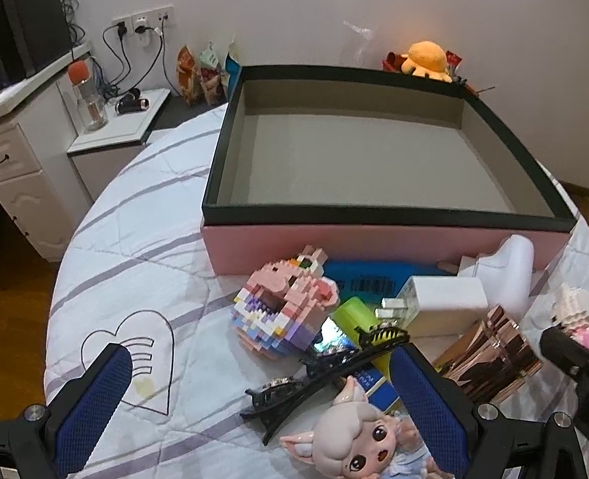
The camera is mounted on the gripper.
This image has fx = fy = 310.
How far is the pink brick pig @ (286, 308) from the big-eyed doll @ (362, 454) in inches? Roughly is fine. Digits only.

3

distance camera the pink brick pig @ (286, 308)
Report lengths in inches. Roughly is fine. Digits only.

6

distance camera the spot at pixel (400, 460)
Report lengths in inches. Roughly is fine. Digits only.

4

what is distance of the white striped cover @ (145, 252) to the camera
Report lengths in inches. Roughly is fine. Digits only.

8

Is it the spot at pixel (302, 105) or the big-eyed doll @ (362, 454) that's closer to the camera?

big-eyed doll @ (362, 454)

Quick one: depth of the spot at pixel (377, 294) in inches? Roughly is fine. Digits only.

7

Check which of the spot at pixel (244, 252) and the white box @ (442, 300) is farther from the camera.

spot at pixel (244, 252)

